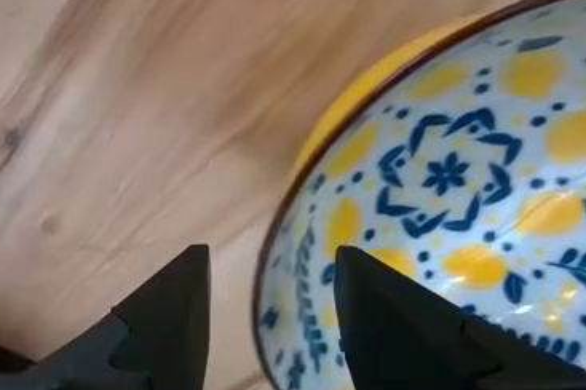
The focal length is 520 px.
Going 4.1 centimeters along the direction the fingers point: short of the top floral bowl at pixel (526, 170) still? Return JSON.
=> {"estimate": false}
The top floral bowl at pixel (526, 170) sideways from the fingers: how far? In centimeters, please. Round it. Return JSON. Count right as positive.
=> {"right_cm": 7}
